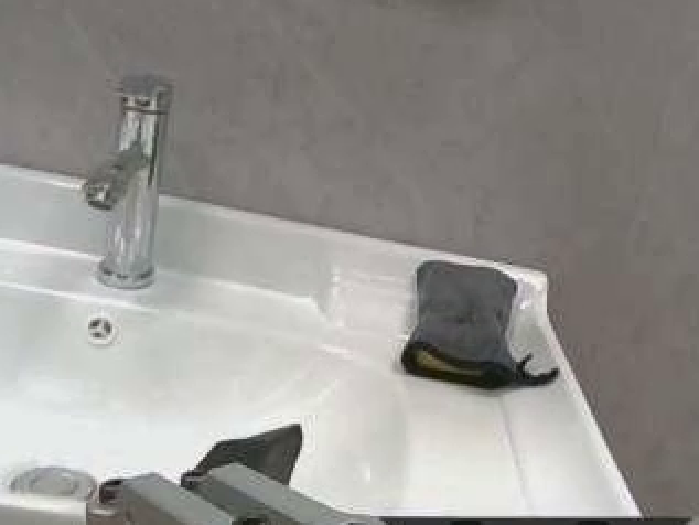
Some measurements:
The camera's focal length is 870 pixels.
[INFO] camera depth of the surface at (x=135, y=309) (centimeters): 76.8
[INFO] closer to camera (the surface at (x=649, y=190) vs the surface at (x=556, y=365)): surface at (x=556, y=365)
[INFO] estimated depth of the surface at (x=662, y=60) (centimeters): 79.7
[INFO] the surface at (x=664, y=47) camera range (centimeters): 79.3
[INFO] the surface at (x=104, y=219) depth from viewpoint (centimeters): 83.1
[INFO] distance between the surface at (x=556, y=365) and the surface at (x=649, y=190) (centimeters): 24.9
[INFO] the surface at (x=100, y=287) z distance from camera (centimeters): 79.1
